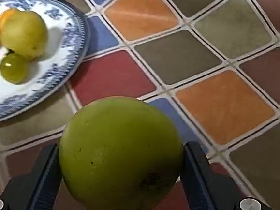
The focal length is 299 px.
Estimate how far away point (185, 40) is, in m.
0.317
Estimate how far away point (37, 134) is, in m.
0.233
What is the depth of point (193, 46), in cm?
30.9
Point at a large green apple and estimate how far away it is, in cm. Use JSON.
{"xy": [120, 163], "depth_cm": 9.7}
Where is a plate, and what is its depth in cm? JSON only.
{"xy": [64, 68], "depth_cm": 27.2}
